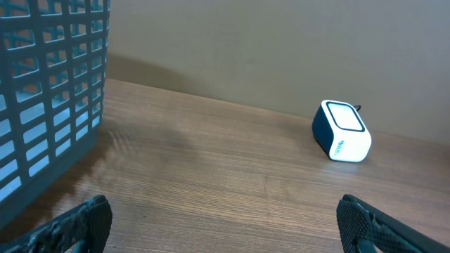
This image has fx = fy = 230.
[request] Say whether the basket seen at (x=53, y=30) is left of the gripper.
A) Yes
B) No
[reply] A
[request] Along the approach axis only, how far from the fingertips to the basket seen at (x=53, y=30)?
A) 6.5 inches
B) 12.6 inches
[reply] A
